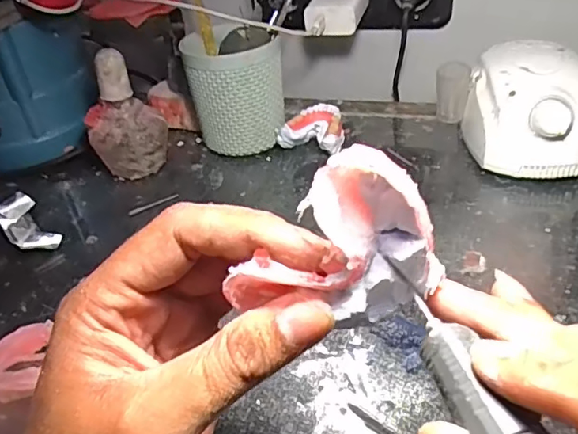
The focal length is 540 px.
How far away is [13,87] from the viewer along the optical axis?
523 mm

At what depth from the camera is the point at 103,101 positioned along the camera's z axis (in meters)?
0.506

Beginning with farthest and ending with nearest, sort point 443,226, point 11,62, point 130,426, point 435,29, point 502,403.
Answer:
point 435,29 > point 11,62 > point 443,226 > point 130,426 > point 502,403

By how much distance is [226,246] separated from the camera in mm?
170

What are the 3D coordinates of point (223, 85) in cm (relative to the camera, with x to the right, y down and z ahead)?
(-6.1, -12.1, 49.8)

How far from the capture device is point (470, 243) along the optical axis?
0.416 metres

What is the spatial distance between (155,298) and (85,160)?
446mm

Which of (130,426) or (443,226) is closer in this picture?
(130,426)

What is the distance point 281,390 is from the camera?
32.3cm

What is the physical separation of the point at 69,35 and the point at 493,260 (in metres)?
0.461

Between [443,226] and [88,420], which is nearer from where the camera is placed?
[88,420]

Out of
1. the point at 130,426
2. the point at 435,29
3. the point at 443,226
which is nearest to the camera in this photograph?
the point at 130,426

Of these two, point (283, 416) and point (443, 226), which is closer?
point (283, 416)

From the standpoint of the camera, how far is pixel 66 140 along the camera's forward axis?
580 millimetres

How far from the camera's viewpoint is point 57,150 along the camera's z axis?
0.575 metres

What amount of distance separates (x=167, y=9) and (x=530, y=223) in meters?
0.372

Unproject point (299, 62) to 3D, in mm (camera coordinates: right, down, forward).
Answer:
(12, -188, 656)

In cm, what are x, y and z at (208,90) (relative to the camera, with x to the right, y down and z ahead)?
(-7.6, -11.8, 50.6)

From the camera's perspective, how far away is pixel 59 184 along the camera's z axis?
0.565m

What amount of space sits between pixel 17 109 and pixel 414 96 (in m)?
0.426

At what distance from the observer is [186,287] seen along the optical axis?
0.649 ft

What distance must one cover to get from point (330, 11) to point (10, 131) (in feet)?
1.125

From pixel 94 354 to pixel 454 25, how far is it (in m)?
0.534
